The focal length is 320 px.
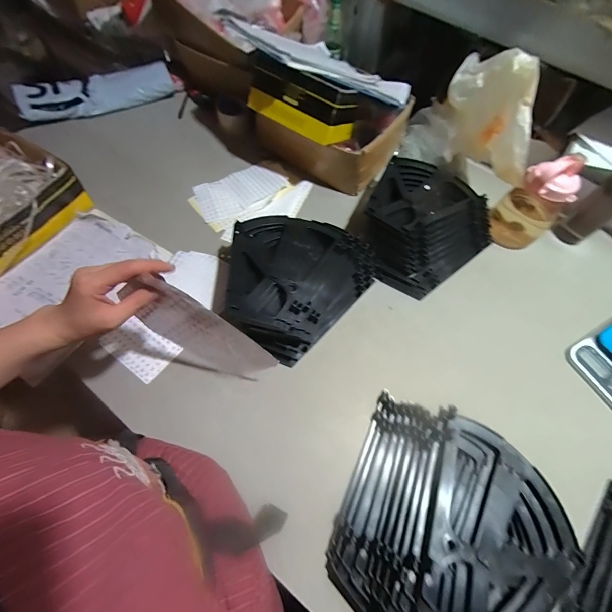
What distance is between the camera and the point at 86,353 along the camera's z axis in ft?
1.844

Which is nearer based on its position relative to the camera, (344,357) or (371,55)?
(344,357)

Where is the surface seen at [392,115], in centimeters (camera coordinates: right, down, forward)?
(21.1, -46.6, 77.9)

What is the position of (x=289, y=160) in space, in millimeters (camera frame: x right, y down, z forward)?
(-46, -410, 896)

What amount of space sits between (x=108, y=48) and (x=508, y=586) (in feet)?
5.961

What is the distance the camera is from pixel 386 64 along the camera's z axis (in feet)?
3.541

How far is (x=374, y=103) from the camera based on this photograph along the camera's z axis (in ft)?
2.310

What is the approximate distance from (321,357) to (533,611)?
0.419 meters

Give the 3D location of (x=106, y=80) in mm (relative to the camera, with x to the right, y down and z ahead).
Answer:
(-561, -636, 896)

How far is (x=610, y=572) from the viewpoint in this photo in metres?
0.451

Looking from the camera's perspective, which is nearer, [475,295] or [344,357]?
[344,357]

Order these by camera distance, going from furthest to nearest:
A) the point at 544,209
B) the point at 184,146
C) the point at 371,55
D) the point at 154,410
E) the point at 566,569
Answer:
1. the point at 184,146
2. the point at 371,55
3. the point at 544,209
4. the point at 154,410
5. the point at 566,569

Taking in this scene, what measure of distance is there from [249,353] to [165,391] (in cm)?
19.2

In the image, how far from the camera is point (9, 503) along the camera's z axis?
20.5cm

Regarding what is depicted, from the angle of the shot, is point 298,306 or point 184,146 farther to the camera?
point 184,146

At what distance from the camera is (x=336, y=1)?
79.1 centimetres

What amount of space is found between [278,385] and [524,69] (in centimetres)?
72.3

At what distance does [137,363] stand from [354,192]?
605mm

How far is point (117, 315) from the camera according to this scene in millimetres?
382

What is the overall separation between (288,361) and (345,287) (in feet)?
0.607

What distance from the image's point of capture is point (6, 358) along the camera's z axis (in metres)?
0.369

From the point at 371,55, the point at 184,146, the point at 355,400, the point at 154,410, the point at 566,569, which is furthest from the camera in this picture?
the point at 184,146

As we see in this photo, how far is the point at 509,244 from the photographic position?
760 millimetres
